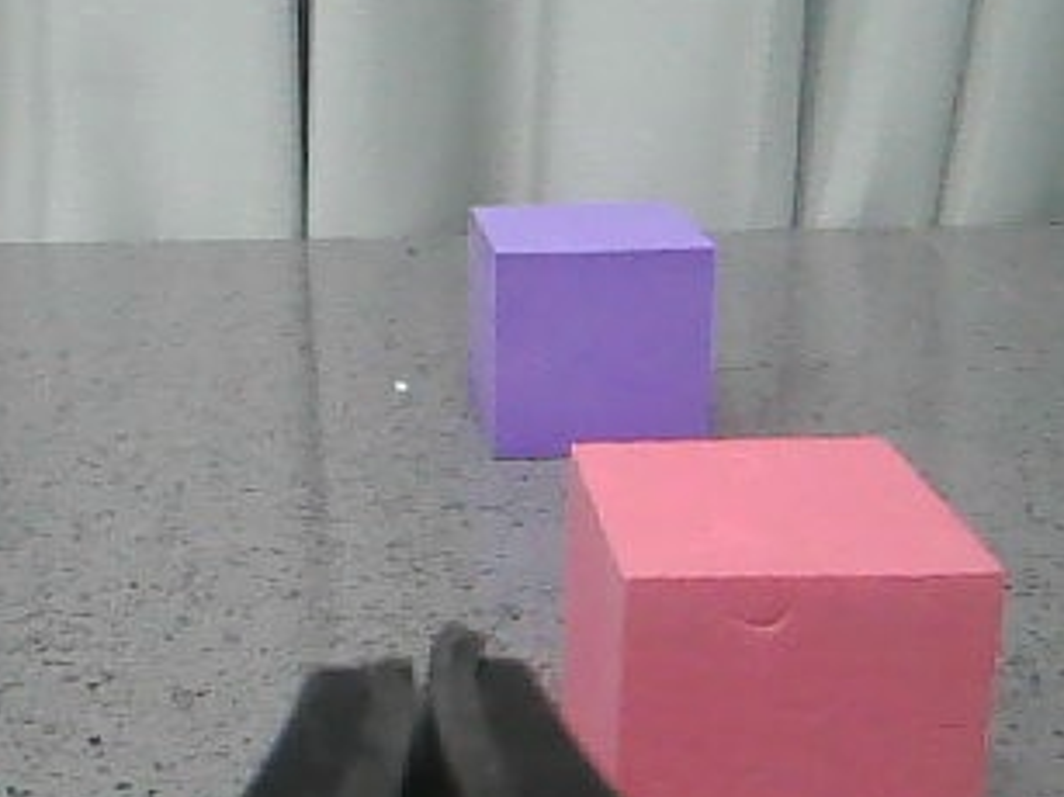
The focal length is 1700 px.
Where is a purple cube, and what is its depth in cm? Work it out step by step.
Position in the image: (594, 292)
Endpoints: (473, 330), (712, 330)
Size in the image = 712 - 473 = 239 px
Actual size ≈ 6.6 cm
Distance = focal length * actual size / size in the image = 1700 * 6.6 / 239 = 46.9 cm
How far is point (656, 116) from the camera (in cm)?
70.9
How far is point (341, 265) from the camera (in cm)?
68.8
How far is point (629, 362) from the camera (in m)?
0.47
